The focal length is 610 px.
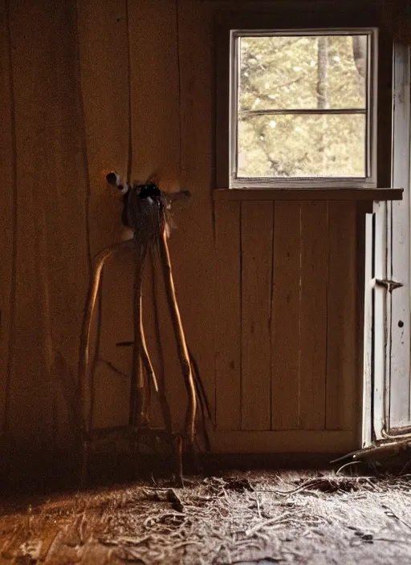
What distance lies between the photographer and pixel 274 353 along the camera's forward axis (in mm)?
2533

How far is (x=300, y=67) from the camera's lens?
97.1 inches

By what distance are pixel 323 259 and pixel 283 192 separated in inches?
12.8

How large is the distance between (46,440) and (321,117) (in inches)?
68.5

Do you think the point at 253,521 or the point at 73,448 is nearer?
the point at 253,521

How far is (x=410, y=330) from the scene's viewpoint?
103 inches

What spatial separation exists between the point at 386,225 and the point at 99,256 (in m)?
1.17

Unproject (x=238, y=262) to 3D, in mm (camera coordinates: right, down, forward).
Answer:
(133, -84, 2506)

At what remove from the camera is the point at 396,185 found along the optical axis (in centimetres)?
248

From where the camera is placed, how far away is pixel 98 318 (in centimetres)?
253

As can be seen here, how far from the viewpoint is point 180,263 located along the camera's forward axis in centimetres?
250

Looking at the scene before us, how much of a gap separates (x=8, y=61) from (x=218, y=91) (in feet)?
2.78

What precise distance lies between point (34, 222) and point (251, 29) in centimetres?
116

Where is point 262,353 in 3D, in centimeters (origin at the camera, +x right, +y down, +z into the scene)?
(24, 29, 253)

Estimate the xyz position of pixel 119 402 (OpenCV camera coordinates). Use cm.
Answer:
(-36, 50, 255)

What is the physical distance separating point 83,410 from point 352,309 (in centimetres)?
116

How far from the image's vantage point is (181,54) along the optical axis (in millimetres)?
2426

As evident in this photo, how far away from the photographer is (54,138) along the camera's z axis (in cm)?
246

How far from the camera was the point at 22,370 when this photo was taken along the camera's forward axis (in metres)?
2.54
